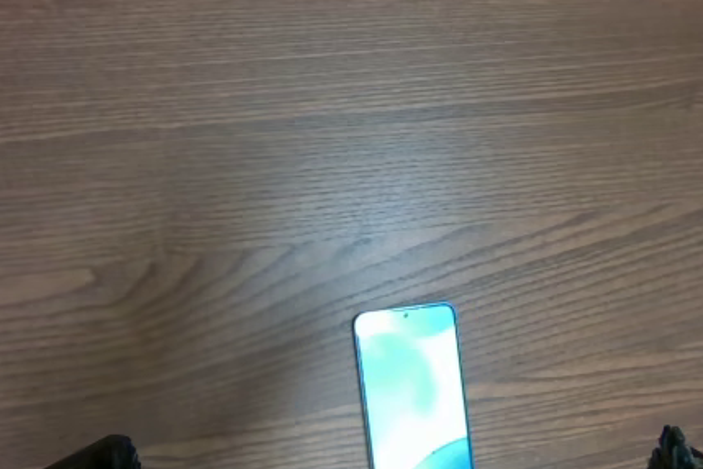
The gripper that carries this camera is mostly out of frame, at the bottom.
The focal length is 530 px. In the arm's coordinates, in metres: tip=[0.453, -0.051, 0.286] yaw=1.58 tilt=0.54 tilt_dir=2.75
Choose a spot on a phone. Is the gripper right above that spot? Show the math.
Phone: at (420, 446)
Going straight down, the gripper lands at: (304, 341)
Offset right in the image: about 0.084 m
Offset up in the image: about -0.077 m
Image right, in the arm's axes = (cos(yaw), sin(yaw)) = (cos(1.58), sin(1.58)) = (-0.009, 1.000)
Image up, in the arm's axes = (-sin(yaw), cos(yaw)) = (-1.000, -0.009)
Move = offset right * image right + offset up * image up = 0.084 * (-0.009, 1.000) + (-0.077) * (-1.000, -0.009) = (0.076, 0.085) m
Goal = tip + move = (0.453, -0.051) + (0.076, 0.085) = (0.529, 0.034) m
Length of the move = sqrt(0.076^2 + 0.085^2) = 0.114 m
Lined up (within 0.02 m)? 0.114 >= 0.02, so no
